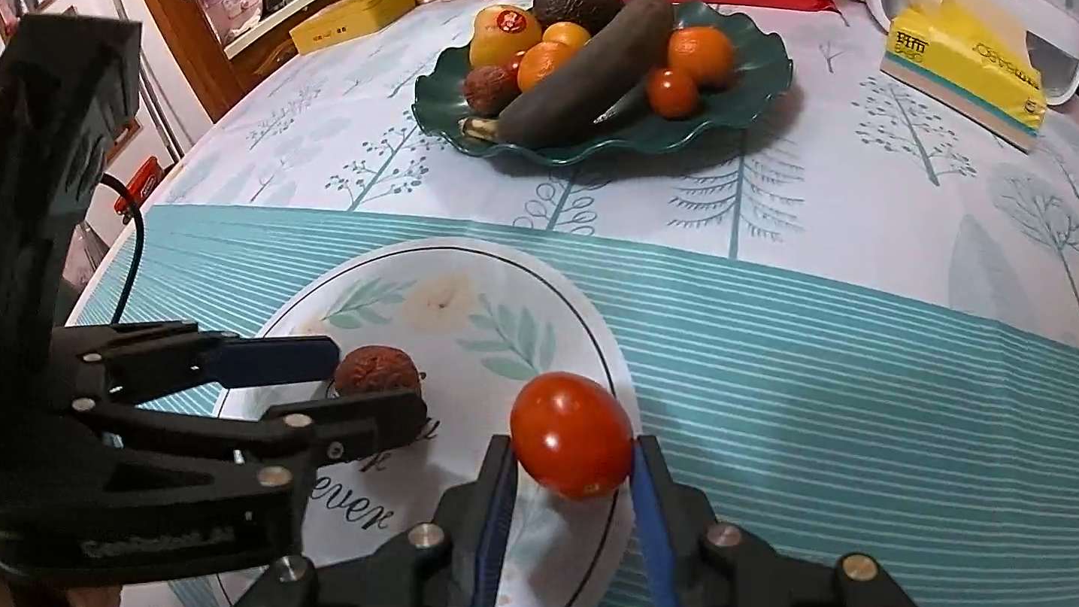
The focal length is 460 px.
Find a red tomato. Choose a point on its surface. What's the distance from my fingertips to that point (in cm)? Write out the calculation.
Where the fingertips would meet: at (576, 454), depth ≈ 12.9 cm
Red tomato: at (571, 447), depth ≈ 10.9 cm
Forward = object depth - fingertip depth = 10.9 - 12.9 = -2.0 cm
Right of the fingertips ≈ -0.2 cm
Down from the fingertips ≈ -0.8 cm
Distance = sqrt(forward^2 + right^2 + down^2) = sqrt((-2.0)^2 + (-0.2)^2 + (-0.8)^2) = 2.2 cm
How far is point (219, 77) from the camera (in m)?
0.862
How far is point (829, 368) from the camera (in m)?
0.144
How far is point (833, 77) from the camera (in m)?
0.251
